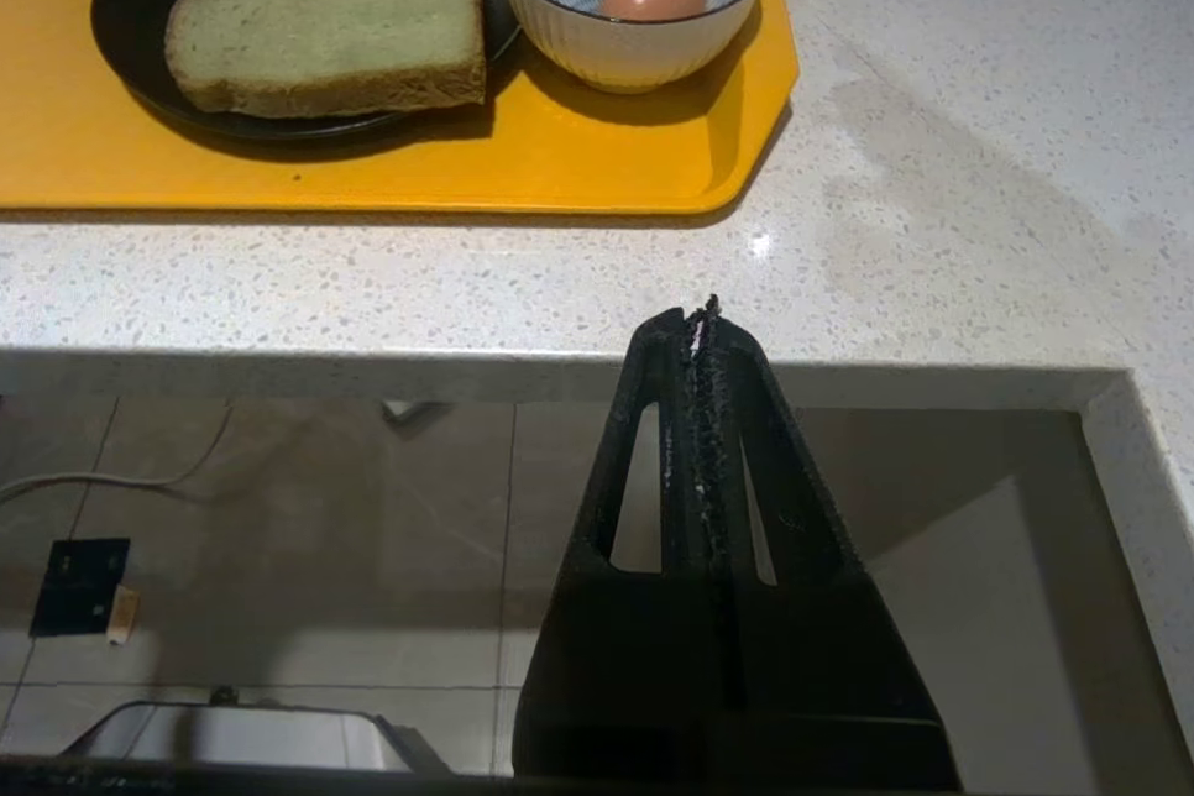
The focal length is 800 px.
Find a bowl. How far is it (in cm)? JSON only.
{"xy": [624, 53], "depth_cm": 33.0}
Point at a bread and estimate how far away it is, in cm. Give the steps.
Location: (317, 35)
Opposite edges: (165, 44), (481, 28)
Size in the image = √((481 - 165)² + (44 - 28)²) = 316 px
Actual size ≈ 13.5 cm
Distance from the camera = focal length · actual size / size in the image = 800 · 13.5 / 316 = 34.2 cm
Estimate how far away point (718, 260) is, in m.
0.335
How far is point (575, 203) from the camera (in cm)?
32.8
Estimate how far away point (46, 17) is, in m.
0.382
